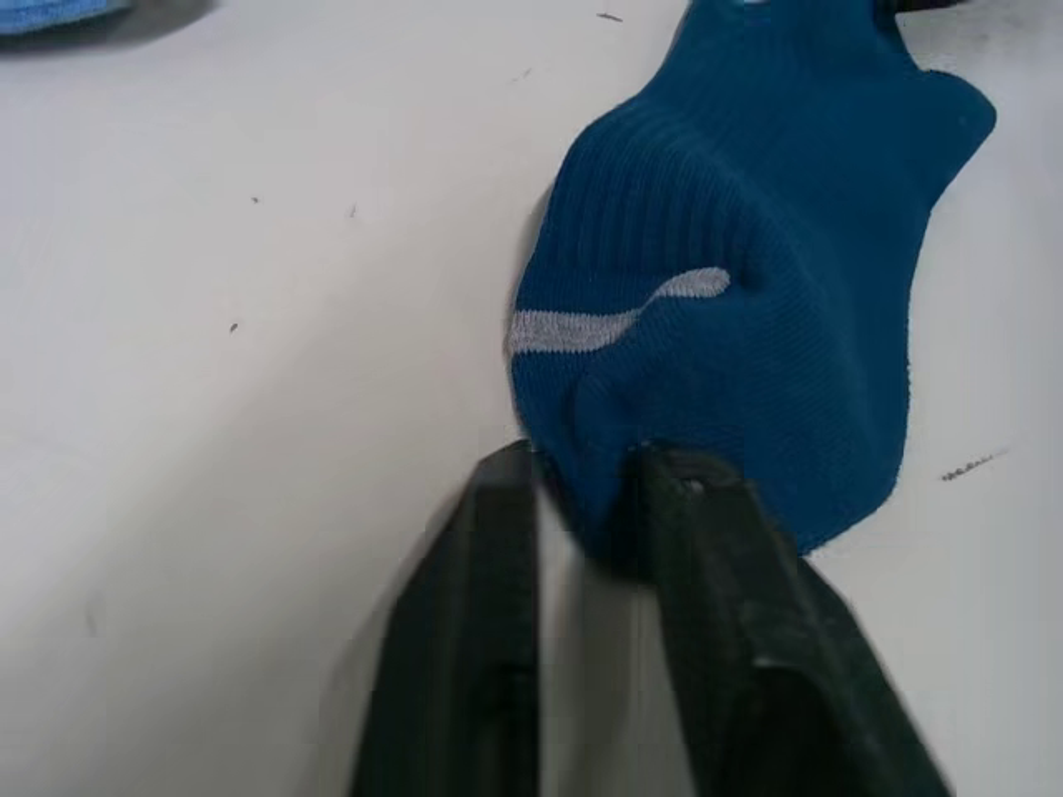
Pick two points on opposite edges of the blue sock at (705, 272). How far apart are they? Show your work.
Physical size ≈ 7.5 cm
Opposite edges: (543, 228), (906, 328)
Size in the image = sqrt((906 - 543)^2 + (328 - 228)^2) = 377 px
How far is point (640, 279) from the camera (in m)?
0.114
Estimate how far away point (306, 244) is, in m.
0.113
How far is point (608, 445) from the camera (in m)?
0.097
